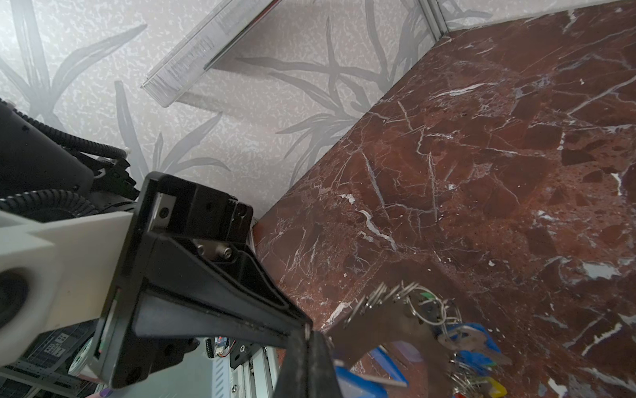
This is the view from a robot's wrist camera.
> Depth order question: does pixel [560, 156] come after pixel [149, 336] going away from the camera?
Yes.
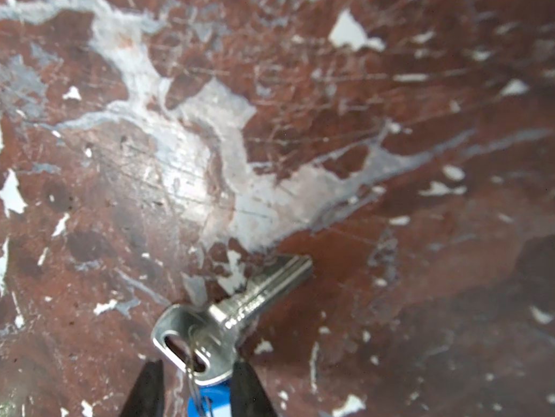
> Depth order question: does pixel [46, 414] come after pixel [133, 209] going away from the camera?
Yes.
